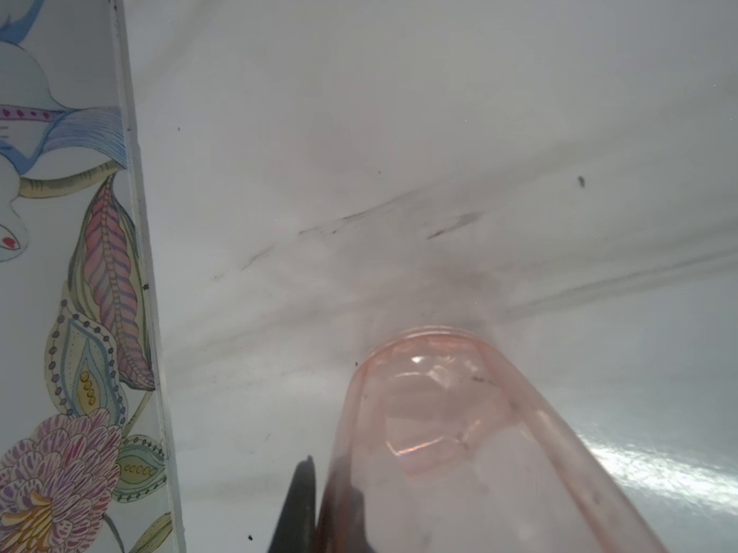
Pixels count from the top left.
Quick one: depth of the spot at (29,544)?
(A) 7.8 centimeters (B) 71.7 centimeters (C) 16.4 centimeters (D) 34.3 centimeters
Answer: C
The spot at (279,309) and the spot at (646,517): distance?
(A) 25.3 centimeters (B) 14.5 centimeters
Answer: B
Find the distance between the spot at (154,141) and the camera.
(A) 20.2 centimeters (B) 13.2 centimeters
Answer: B
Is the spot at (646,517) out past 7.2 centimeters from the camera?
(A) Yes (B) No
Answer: A
